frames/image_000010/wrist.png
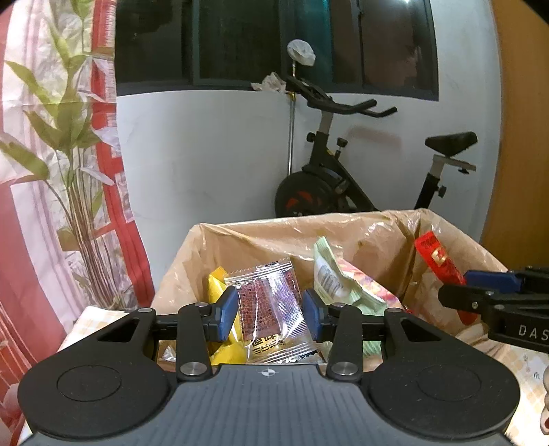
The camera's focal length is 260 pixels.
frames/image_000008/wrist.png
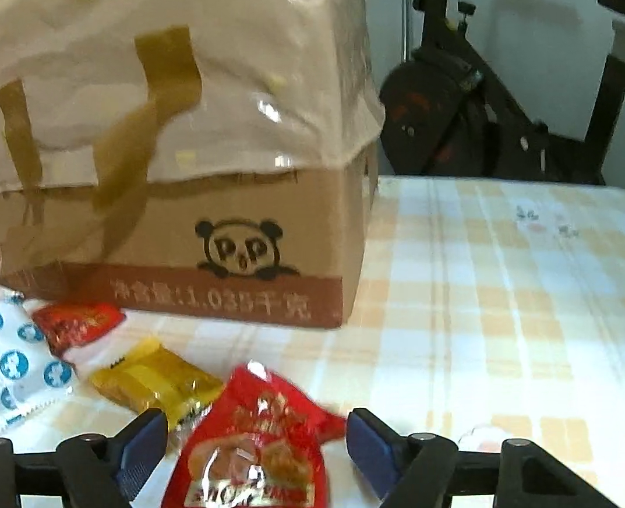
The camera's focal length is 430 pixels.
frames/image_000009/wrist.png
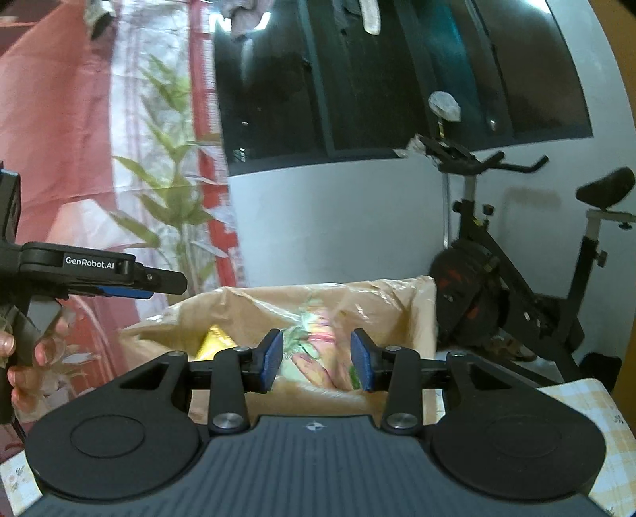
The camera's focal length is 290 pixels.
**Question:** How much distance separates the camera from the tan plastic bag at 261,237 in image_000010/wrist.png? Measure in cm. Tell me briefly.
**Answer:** Roughly 29.1 centimeters.

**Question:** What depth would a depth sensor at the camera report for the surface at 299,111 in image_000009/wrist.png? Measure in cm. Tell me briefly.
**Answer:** About 140.0 centimeters.

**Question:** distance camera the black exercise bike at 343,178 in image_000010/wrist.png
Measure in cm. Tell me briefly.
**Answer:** It's roughly 119.9 centimeters from the lens.

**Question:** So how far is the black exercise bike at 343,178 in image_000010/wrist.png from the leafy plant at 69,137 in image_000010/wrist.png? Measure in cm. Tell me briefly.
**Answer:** Just about 112.9 centimeters.

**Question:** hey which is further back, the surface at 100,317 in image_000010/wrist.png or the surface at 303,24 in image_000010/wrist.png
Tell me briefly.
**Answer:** I'd go with the surface at 303,24 in image_000010/wrist.png.

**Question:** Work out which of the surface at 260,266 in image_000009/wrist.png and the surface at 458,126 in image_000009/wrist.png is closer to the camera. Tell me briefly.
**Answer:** The surface at 260,266 in image_000009/wrist.png is closest.

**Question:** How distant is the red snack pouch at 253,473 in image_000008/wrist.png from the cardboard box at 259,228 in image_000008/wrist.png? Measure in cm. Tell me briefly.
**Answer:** That's roughly 12.3 centimeters.

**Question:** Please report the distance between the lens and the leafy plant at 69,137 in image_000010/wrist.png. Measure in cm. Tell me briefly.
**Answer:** Around 39.8 centimeters.

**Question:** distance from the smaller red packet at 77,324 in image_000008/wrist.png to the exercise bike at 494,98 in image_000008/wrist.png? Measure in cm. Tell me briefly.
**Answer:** It comes to 116.2 centimeters.

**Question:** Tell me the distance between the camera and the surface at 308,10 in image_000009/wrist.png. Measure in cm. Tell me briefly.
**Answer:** It's about 125.3 centimeters away.

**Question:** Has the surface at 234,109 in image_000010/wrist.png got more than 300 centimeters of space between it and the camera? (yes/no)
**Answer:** No

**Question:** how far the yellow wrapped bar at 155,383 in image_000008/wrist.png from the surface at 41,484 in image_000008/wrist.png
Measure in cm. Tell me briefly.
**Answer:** Just about 12.3 centimeters.

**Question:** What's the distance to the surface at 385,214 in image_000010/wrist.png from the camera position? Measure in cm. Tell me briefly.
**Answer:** That's 29.8 centimeters.

